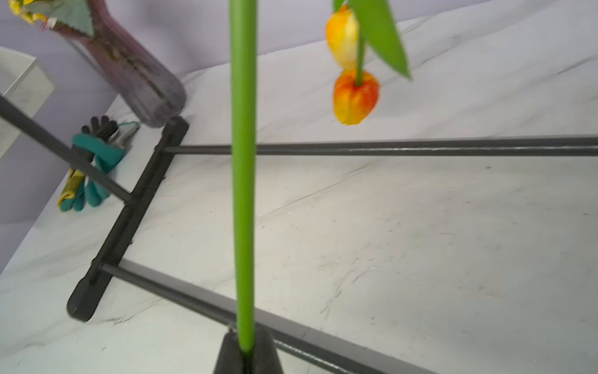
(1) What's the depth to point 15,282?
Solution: 45.1 centimeters.
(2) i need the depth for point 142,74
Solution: 45.7 centimeters.
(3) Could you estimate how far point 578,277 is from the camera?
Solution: 23.2 centimeters.
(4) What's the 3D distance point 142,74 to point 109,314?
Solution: 34.9 centimeters.
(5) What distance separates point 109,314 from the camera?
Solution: 34.4 centimeters.
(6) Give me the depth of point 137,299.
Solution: 34.2 centimeters.
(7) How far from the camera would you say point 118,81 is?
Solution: 44.5 centimeters.
